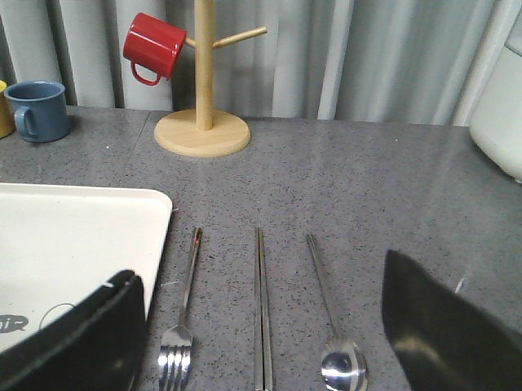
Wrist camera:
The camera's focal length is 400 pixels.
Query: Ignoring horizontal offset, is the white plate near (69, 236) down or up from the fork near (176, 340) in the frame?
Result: up
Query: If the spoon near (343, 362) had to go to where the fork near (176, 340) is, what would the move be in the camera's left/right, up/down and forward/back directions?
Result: left: 13.3cm, up: 1.6cm, forward: 0.5cm
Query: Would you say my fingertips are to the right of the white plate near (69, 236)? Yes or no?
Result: yes
